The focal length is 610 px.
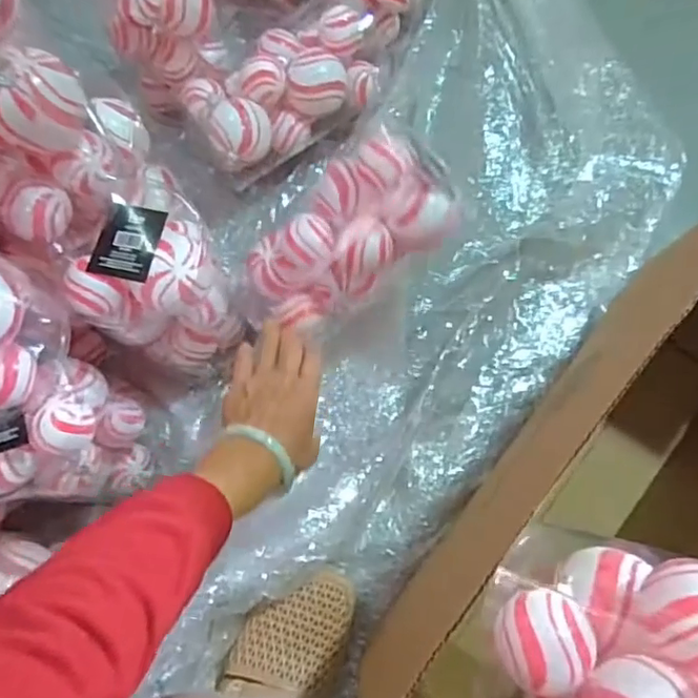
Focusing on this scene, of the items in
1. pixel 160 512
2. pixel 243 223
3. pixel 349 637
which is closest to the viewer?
pixel 160 512

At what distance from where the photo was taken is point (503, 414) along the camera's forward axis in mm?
648

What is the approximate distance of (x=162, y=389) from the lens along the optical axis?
0.665m

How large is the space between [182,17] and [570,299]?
51.3 centimetres

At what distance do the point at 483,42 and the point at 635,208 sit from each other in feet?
0.909

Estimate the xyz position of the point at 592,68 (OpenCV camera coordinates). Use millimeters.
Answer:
(299, -345, 753)

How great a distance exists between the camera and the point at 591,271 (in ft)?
2.263

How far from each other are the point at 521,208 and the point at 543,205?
27 millimetres

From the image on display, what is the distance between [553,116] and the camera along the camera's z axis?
75.6 centimetres

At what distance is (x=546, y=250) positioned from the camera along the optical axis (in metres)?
0.660

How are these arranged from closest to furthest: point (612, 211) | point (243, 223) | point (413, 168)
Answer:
point (413, 168) → point (612, 211) → point (243, 223)

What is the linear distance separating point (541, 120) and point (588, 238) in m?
0.183

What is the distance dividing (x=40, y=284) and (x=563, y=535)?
0.417 metres

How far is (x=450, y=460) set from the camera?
633 mm

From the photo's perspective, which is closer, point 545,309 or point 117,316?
point 117,316

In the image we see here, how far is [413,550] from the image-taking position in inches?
24.28

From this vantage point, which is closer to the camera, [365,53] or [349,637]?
[349,637]

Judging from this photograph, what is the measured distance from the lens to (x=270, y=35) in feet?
2.230

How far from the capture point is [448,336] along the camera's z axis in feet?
2.150

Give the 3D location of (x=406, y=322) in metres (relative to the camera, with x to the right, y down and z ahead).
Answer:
(0.062, -0.029, 0.663)

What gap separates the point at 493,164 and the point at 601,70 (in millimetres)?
184

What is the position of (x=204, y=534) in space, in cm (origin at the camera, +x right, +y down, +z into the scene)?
(-8.8, 11.3, 37.2)
